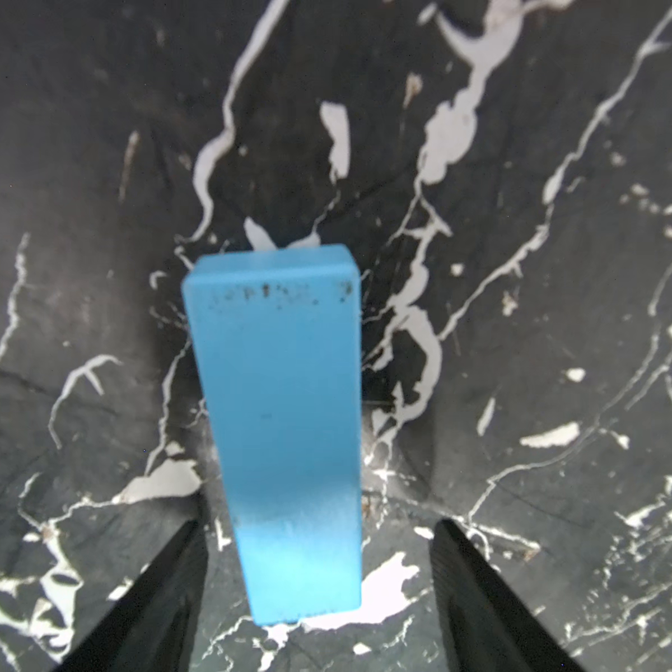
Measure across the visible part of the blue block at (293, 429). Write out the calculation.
True size: about 2.7 cm
Endpoints: (215, 445), (360, 417)
Size in pixels = sqrt((360 - 215)^2 + (445 - 417)^2) = 148 px
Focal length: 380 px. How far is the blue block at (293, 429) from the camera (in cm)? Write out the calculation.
Depth = focal length * true size / size in pixels = 380 * 2.7 / 148 = 6.9 cm
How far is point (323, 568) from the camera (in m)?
0.085
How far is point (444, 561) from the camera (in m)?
0.084
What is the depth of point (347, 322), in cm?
6.0
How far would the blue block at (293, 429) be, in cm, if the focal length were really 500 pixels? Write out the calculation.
Depth = focal length * true size / size in pixels = 500 * 2.7 / 148 = 9.1 cm
